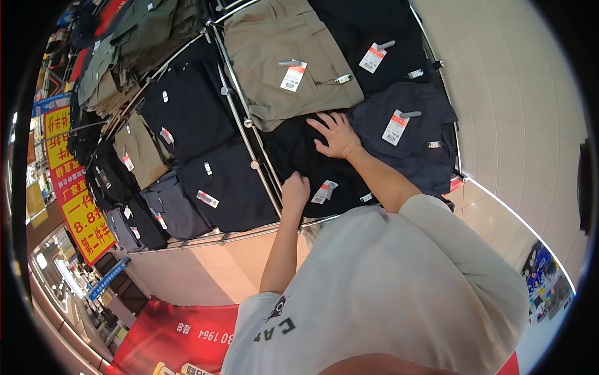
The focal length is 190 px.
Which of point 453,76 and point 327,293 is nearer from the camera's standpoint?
point 327,293

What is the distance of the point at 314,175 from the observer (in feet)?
1.791

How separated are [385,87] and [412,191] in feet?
0.977

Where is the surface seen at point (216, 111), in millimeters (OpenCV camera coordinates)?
(-256, -230, 508)

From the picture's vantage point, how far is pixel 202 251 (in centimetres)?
188.4

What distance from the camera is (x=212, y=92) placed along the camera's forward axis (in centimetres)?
46.9

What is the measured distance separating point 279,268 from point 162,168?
617 mm

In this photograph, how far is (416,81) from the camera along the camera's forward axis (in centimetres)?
39.7

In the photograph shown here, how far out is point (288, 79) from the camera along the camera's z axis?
0.462 m

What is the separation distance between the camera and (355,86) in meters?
0.437

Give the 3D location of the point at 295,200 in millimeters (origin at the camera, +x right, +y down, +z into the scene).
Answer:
(-14, 33, 472)

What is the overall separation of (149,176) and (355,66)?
88.0cm

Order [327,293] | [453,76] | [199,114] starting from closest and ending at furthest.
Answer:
[327,293]
[453,76]
[199,114]

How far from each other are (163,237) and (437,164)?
49.59 inches

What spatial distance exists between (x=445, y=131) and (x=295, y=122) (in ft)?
1.449

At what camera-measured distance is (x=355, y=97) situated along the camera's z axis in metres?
0.444

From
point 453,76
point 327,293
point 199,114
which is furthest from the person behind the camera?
point 199,114

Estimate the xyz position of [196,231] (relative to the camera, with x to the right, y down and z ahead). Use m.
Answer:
(-0.486, 0.206, 0.782)

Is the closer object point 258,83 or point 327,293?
point 327,293

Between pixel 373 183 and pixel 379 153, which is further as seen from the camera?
pixel 379 153

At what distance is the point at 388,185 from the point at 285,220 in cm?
25.3

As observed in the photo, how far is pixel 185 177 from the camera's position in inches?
24.76

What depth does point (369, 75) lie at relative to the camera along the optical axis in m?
0.426
